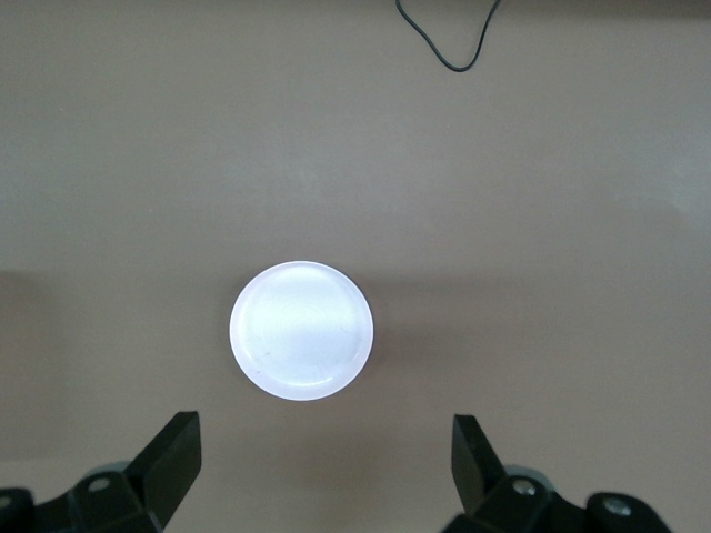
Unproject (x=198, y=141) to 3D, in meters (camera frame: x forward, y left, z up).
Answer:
(0.542, 0.203, 0.161)

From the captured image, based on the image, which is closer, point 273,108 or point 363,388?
point 273,108

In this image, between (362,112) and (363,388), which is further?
(363,388)

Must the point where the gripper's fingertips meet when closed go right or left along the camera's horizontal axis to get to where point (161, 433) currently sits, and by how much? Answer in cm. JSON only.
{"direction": "left", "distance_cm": 4.9}

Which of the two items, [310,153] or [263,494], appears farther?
[263,494]

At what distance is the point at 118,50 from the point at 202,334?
0.372 meters

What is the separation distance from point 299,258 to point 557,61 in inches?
16.45

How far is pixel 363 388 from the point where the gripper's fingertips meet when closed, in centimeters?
43.1

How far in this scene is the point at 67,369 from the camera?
56.5cm

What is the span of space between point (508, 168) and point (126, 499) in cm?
55.4

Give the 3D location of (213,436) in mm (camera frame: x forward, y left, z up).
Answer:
(582, 196, -230)

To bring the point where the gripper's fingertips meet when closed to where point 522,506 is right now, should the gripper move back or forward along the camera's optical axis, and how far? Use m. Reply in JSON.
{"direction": "back", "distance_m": 0.066}

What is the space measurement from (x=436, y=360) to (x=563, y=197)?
276 mm

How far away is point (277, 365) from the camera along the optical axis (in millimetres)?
571

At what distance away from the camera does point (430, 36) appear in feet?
1.768

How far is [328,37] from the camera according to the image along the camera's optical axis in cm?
53.5

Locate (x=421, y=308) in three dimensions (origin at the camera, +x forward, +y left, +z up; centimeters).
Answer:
(57.4, -8.4, -5.3)

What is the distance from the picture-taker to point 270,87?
0.538 m

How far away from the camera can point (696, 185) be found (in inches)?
22.44

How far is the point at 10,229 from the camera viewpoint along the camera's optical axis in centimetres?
54.4

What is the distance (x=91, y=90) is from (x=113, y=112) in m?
0.037

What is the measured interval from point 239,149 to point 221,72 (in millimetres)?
96

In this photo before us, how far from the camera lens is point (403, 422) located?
1.929ft

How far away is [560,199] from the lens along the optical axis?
56.6 centimetres

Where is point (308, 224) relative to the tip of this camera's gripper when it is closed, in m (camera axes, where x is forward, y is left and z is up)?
(0.394, 0.054, 0.116)
